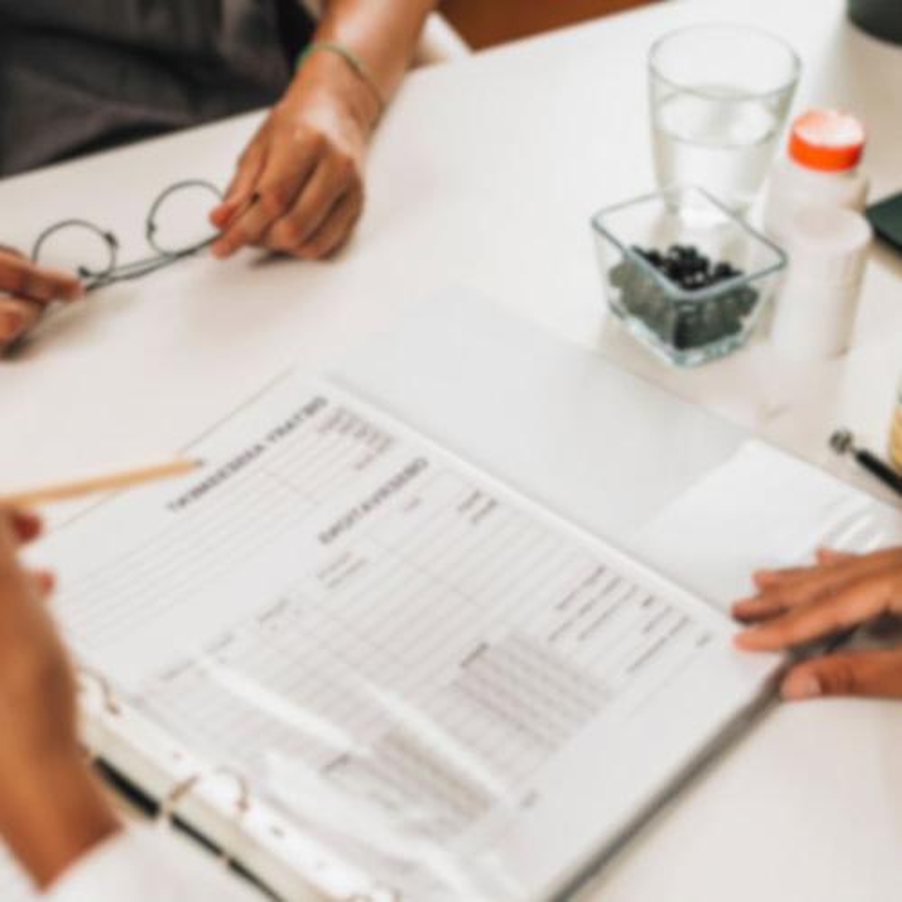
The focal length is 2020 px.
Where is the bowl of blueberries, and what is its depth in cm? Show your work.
Location: (686, 273)
Opposite edges: (599, 211), (756, 325)
Apparent size = sqrt((756 - 599)^2 + (325 - 211)^2) = 194 px
Real size ≈ 9.4 cm
Depth = focal length * real size / apparent size = 2020 * 9.4 / 194 = 97.9 cm
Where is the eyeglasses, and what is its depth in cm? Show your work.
Location: (161, 235)
Opposite edges: (35, 262), (220, 201)
Apparent size = sqrt((220 - 35)^2 + (262 - 201)^2) = 195 px
Real size ≈ 10.4 cm
Depth = focal length * real size / apparent size = 2020 * 10.4 / 195 = 107.7 cm
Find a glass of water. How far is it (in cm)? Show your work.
Location: (720, 109)
Opposite edges: (709, 192), (729, 26)
Apparent size = sqrt((729 - 709)^2 + (192 - 26)^2) = 167 px
Real size ≈ 8.7 cm
Depth = focal length * real size / apparent size = 2020 * 8.7 / 167 = 105.2 cm
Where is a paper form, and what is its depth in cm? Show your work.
Location: (365, 621)
Opposite edges: (51, 540), (668, 686)
Apparent size = sqrt((668 - 51)^2 + (686 - 540)^2) = 634 px
Real size ≈ 26.9 cm
Depth = focal length * real size / apparent size = 2020 * 26.9 / 634 = 85.7 cm
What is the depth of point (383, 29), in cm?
118.1
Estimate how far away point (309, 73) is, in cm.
114.3
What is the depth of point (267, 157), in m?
1.08
